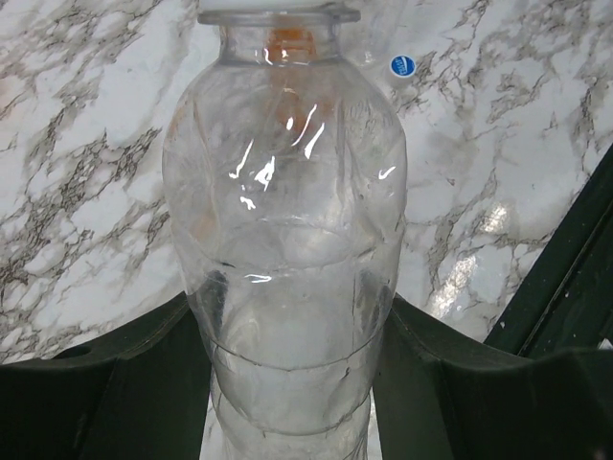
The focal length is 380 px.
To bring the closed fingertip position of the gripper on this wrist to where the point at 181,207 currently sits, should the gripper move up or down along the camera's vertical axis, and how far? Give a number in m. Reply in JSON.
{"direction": "up", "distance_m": 0.045}

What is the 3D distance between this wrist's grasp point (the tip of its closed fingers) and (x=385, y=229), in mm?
228

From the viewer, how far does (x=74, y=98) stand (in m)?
0.393

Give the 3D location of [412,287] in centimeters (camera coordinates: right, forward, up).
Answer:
(9.6, 34.9, -4.9)

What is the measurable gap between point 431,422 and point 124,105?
1.395ft

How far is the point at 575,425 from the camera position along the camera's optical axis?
0.035 metres

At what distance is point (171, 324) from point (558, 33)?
520 millimetres

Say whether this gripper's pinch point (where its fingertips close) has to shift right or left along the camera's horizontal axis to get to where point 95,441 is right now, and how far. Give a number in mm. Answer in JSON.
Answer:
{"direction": "left", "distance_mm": 30}

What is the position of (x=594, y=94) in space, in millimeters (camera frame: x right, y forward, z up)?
(309, 402, 152)

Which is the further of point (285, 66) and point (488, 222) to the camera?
point (285, 66)

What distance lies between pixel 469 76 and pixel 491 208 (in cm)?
15.1

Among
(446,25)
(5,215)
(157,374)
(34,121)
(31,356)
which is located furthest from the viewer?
(446,25)

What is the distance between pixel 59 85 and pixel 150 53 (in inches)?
4.00

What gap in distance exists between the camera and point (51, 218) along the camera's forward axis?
36.0cm

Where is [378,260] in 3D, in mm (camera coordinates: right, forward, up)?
(66, 354, -24)

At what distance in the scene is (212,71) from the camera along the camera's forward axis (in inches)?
15.74

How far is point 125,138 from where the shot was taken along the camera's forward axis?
38.2cm

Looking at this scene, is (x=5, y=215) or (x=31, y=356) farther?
(x=5, y=215)

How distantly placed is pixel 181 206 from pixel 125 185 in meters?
0.063

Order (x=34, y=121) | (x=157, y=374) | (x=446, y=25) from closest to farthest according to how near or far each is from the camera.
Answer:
(x=157, y=374) < (x=34, y=121) < (x=446, y=25)

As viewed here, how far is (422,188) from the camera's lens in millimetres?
373

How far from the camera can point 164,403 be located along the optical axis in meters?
0.085

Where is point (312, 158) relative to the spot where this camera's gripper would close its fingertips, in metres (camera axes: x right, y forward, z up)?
(0.010, 0.226, 0.094)

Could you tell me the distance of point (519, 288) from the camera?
352 mm

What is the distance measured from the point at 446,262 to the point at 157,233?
0.909ft

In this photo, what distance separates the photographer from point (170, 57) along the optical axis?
0.406 metres

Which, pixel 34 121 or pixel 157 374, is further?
pixel 34 121
